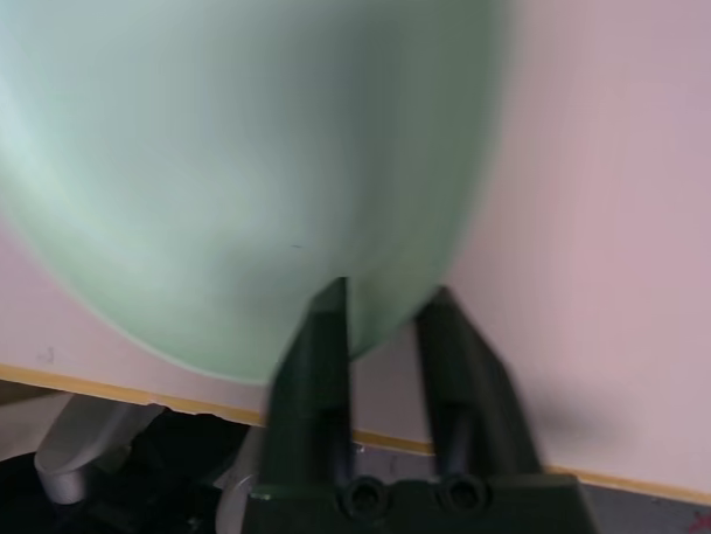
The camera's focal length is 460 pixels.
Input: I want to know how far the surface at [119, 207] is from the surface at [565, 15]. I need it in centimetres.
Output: Approximately 15.1 centimetres.
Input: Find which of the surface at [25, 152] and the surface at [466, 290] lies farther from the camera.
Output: The surface at [25, 152] is deeper.
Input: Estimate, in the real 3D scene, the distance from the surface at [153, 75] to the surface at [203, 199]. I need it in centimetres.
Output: Somewhere around 4.3 centimetres.
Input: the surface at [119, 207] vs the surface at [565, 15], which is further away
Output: I think the surface at [119, 207].
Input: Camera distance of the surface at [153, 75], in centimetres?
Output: Approximately 14.7 centimetres.
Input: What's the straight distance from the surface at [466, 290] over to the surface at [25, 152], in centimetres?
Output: 16.0 centimetres
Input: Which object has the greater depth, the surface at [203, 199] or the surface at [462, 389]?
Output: the surface at [203, 199]
